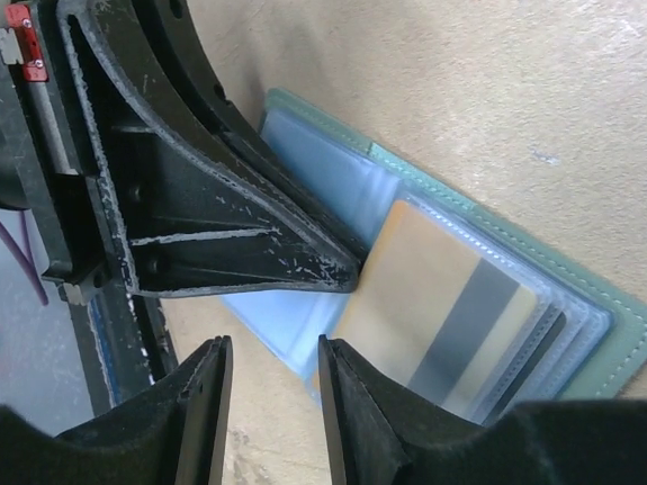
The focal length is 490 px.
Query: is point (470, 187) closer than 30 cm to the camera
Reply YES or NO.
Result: YES.
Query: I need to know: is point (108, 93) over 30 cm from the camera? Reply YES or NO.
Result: NO.
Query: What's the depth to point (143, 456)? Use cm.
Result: About 5.9 cm.
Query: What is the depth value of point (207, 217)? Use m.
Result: About 0.168 m.
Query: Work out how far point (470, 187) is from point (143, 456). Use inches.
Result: About 5.0 in.
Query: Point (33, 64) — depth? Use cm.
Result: About 13.0 cm.
